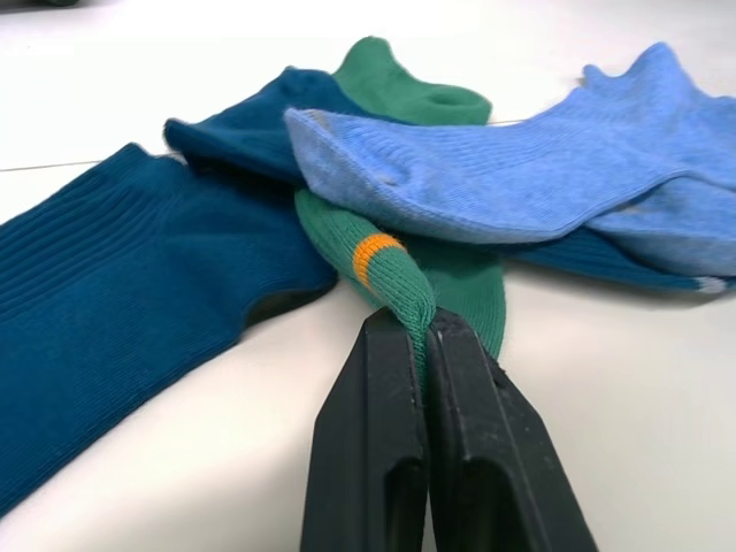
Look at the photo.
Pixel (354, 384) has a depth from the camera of 2.7 in.
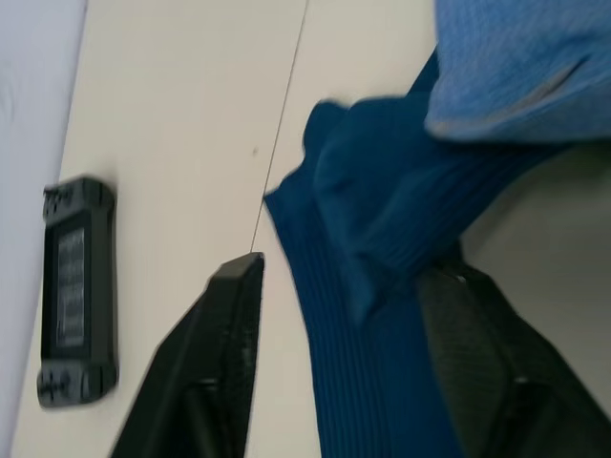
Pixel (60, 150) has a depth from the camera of 19.8 in.
